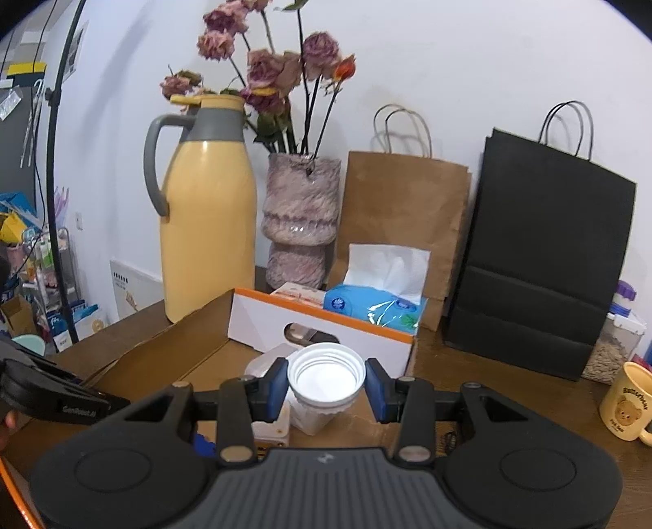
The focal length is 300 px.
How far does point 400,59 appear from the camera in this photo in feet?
1.361

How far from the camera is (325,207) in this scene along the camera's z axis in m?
0.485

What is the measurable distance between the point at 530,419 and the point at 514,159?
1.308 ft

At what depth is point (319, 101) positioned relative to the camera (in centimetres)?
49.8

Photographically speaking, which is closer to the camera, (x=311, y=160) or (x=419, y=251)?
(x=419, y=251)

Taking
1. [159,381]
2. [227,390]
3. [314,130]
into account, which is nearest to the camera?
[227,390]

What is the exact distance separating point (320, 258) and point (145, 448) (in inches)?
19.76

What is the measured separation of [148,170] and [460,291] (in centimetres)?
43.9

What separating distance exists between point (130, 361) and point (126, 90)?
1.081 metres

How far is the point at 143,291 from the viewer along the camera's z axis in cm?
95.3

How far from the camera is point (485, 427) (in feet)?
0.206

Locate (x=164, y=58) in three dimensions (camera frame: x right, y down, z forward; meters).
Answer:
(-0.501, -0.727, 0.622)

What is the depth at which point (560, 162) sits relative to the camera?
0.298 metres

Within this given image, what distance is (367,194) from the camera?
490mm

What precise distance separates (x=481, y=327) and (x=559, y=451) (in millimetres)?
402

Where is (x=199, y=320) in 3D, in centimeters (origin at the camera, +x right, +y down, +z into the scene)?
(-13.9, 3.0, 31.1)

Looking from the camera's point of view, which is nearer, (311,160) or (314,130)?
(311,160)

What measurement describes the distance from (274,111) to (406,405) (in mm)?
431

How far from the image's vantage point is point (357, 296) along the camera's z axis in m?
0.416

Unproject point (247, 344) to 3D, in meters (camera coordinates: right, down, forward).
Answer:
(-0.100, 0.066, 0.374)

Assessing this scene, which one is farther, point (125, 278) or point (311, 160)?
point (125, 278)

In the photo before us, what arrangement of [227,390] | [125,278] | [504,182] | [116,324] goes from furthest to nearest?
[125,278]
[116,324]
[504,182]
[227,390]

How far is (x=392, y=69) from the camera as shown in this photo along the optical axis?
0.428 m
